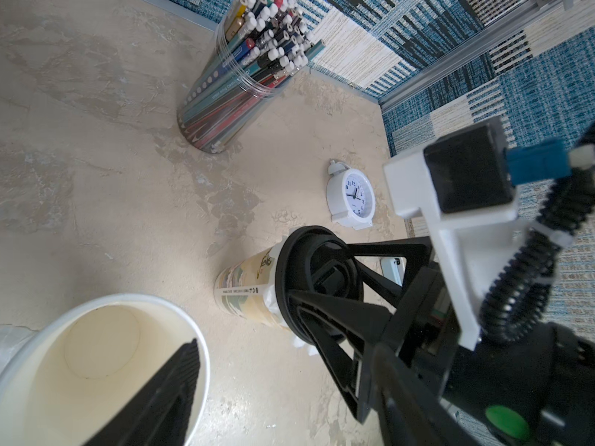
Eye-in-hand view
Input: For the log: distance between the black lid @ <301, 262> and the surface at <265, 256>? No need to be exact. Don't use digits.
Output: Five centimetres
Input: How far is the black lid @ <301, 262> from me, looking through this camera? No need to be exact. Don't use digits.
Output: Twenty centimetres
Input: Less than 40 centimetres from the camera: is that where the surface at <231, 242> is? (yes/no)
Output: Yes
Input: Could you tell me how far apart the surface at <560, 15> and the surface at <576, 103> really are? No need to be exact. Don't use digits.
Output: Seventeen centimetres
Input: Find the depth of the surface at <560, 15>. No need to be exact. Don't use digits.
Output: Fifty centimetres
